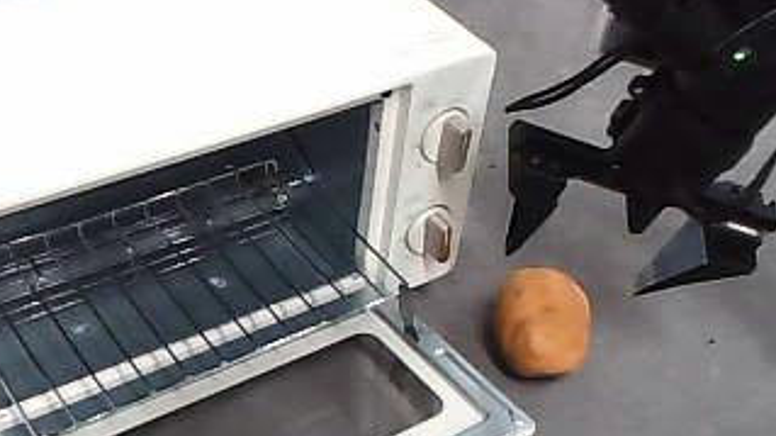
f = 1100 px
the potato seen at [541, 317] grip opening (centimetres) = 6.9
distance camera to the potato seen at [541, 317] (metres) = 0.720
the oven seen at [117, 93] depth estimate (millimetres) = 589
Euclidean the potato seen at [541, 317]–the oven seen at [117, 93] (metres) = 0.305
